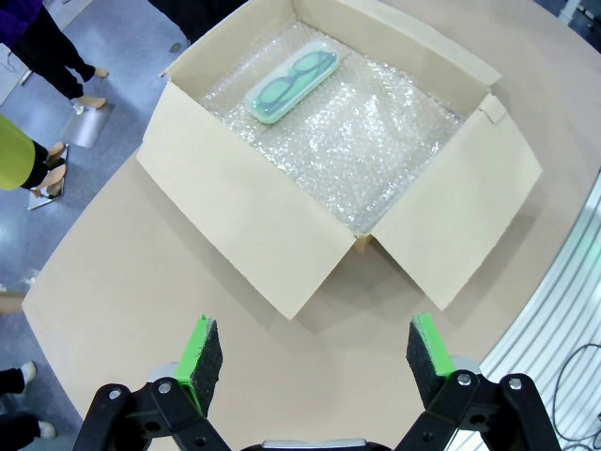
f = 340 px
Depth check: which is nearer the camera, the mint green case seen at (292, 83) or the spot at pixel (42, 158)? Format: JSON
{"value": "mint green case seen at (292, 83)"}
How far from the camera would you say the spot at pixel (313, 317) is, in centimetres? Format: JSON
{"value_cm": 41.9}
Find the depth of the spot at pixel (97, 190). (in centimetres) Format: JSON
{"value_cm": 159.9}
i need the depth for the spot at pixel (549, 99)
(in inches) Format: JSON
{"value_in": 17.3}
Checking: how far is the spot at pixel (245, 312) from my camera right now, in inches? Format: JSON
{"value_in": 17.0}
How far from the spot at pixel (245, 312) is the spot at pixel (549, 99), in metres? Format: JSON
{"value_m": 0.598}
